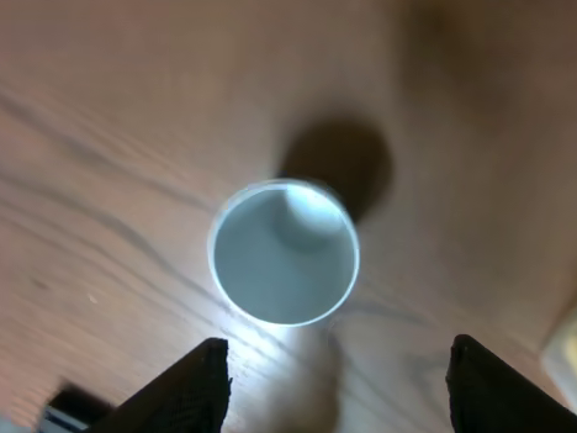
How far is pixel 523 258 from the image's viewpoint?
266mm

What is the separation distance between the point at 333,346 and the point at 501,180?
17.2 centimetres

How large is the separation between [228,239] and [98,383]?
209 mm

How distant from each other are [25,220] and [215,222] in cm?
15.0

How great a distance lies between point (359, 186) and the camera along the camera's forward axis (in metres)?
0.276

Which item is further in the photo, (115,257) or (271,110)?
(115,257)

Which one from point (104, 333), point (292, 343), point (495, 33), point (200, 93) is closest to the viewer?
point (495, 33)

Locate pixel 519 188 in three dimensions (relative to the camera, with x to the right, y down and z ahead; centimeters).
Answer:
(15.7, -1.9, 25.7)

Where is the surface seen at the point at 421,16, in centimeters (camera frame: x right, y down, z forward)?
(8.4, -12.7, 24.5)

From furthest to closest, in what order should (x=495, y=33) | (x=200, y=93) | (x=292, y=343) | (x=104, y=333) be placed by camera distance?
(x=104, y=333) → (x=292, y=343) → (x=200, y=93) → (x=495, y=33)

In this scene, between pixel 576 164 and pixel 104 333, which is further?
pixel 104 333

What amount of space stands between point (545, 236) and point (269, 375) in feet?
0.758

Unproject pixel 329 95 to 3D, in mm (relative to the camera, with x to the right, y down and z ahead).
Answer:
(28, -81, 266)

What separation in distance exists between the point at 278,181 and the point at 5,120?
205 millimetres

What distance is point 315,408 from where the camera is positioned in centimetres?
32.0

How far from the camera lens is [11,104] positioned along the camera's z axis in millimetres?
307

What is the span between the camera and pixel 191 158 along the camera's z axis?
0.958 ft

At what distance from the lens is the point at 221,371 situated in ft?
0.310

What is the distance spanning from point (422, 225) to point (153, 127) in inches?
7.91

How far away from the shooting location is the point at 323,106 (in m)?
0.268

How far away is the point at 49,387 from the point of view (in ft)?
1.174

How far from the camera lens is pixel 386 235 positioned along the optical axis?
0.917 feet

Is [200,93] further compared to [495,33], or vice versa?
[200,93]
